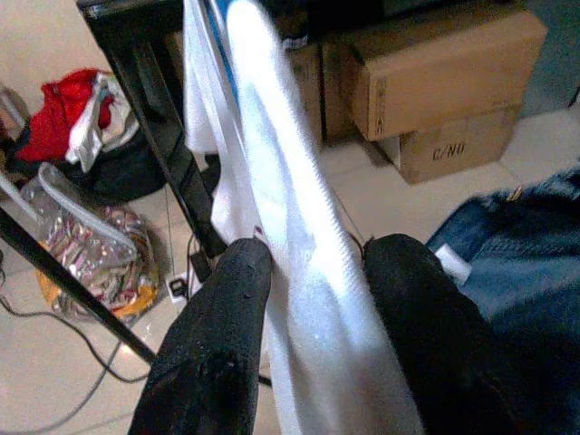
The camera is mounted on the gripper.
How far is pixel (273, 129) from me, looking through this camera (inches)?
About 3.6 inches.
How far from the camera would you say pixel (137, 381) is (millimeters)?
About 905 millimeters.
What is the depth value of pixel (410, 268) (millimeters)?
About 79 millimeters.
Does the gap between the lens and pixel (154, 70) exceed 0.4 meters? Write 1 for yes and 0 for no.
1
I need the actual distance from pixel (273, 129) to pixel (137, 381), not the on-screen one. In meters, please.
About 0.998 meters.
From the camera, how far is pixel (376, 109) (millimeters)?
About 990 millimeters.
